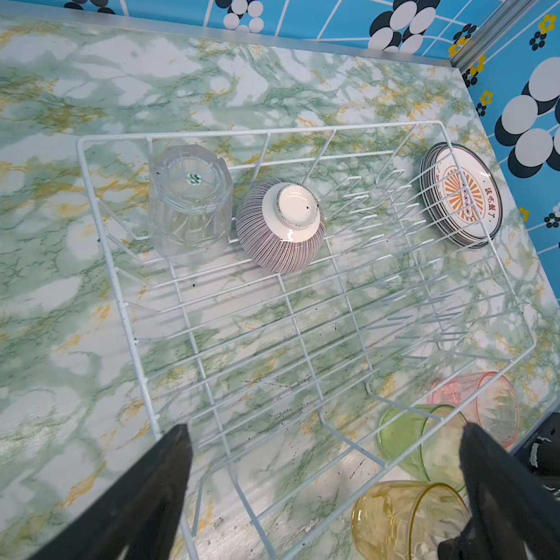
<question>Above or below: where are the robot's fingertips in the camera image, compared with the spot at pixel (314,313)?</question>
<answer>below</answer>
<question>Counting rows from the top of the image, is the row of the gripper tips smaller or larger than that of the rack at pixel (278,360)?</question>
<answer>larger</answer>
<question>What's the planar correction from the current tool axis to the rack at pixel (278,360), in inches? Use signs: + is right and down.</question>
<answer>-2.0, 7.2</answer>
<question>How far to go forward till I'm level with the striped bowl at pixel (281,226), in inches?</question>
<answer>10.3</answer>
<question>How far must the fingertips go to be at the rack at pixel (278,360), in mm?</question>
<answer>297</answer>
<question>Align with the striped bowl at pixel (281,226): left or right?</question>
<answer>left</answer>
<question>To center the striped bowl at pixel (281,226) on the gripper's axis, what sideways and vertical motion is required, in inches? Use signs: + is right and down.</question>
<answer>-1.7, 1.4</answer>
